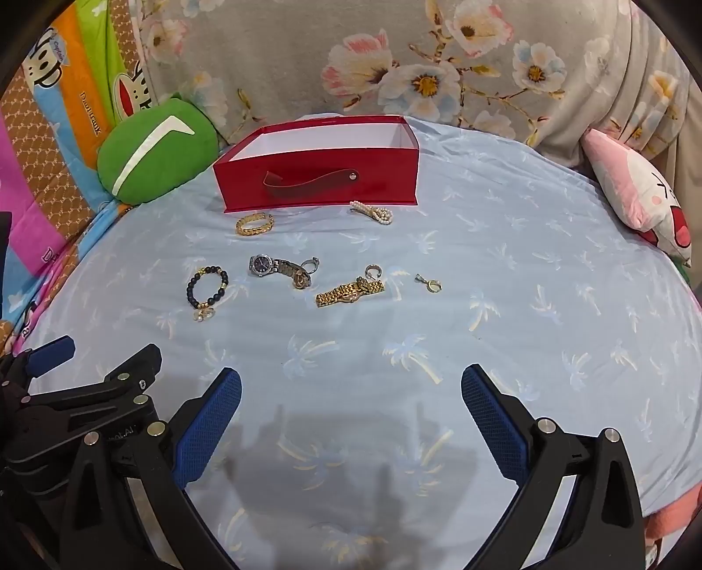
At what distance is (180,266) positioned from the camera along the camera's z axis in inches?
12.95

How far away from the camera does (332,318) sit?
0.256 metres

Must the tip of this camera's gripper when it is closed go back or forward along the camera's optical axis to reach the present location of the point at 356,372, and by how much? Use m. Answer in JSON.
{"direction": "forward", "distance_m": 0.087}

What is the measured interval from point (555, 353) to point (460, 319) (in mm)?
108

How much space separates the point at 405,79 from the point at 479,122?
23.8cm

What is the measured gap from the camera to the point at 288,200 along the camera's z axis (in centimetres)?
40.8

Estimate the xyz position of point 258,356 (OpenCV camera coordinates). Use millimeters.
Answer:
(-85, 55, 230)

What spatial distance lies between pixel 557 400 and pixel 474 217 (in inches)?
11.42

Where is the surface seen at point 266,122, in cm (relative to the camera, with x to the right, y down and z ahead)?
(-24.0, -47.8, 61.9)

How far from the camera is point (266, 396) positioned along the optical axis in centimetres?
20.3

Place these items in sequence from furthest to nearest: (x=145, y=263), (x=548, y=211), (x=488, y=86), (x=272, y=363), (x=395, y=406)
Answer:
(x=488, y=86) → (x=548, y=211) → (x=145, y=263) → (x=272, y=363) → (x=395, y=406)

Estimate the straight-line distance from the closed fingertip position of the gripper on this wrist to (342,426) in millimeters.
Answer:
83

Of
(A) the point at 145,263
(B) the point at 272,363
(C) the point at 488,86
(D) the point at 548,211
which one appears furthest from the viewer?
(C) the point at 488,86

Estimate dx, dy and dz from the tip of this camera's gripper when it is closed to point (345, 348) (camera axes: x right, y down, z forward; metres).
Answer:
(-0.008, 0.010, 0.103)

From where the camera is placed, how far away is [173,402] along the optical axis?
0.195 m

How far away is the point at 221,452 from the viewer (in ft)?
0.550

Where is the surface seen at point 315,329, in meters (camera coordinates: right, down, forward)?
(-0.035, 0.032, 0.249)

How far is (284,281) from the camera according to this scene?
11.60 inches

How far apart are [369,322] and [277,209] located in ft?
0.884

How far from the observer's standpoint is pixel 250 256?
0.330 meters

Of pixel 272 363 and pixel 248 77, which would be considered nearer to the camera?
pixel 272 363

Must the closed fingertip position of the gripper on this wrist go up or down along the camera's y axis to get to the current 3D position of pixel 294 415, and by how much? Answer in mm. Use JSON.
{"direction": "down", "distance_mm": 56}

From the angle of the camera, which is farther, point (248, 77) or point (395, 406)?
point (248, 77)

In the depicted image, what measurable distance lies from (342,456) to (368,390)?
57mm

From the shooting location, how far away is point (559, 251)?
31.7 centimetres

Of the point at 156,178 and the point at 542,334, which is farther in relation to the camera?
the point at 156,178

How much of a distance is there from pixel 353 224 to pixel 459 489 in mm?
331
